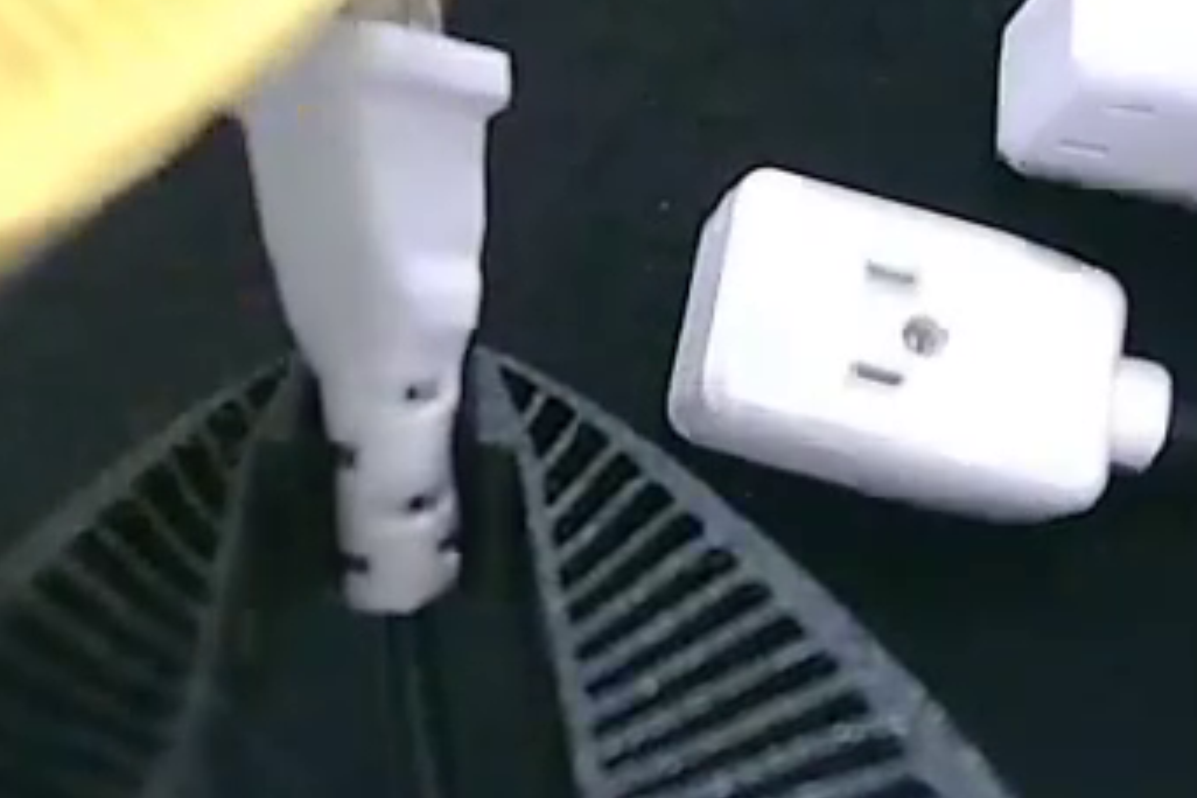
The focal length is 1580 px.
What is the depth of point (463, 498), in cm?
12.2
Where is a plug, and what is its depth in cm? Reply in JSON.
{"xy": [883, 348], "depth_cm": 17.9}
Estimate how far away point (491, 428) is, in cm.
11.6
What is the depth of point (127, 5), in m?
0.07
